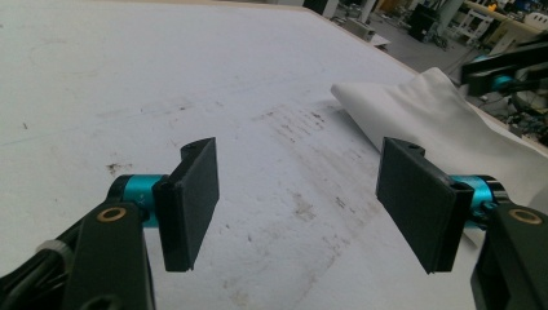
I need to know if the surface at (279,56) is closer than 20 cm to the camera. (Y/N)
N.
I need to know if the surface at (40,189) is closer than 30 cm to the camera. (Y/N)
Y.
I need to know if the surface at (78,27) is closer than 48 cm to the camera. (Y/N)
Y.
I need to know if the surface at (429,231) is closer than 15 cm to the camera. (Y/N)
Y.
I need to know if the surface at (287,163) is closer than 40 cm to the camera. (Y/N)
Y.
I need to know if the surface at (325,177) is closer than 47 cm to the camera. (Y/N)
Y.
